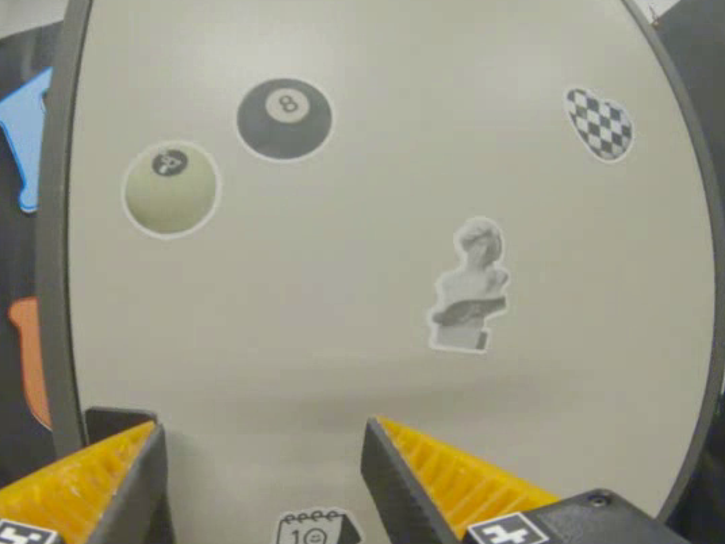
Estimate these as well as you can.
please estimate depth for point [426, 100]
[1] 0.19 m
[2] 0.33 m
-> [1]
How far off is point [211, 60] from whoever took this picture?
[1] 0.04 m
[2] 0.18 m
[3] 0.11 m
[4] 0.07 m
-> [2]
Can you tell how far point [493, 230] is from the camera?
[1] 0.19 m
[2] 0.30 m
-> [1]
